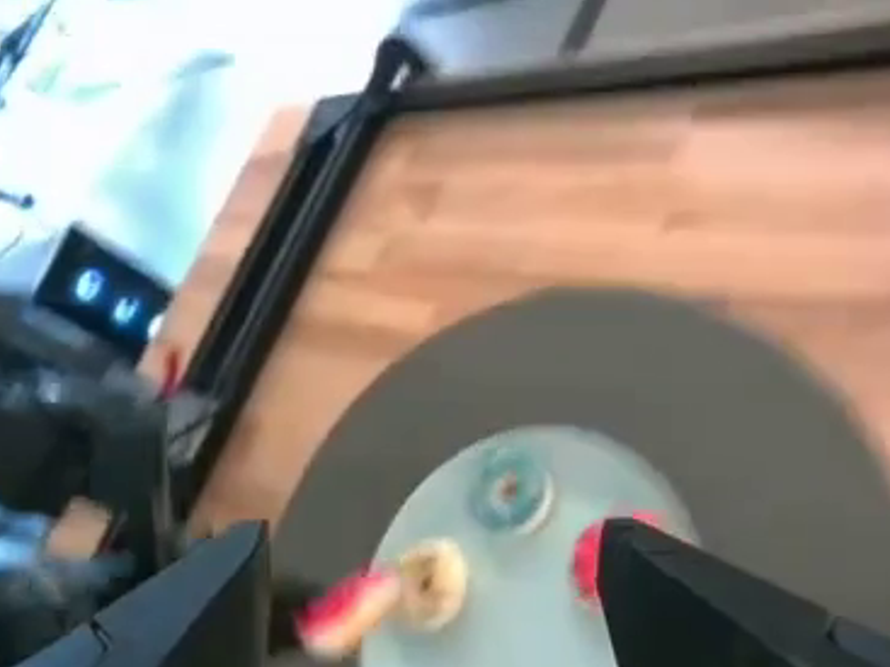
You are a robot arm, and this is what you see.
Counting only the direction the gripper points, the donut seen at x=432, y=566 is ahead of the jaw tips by 280 mm.
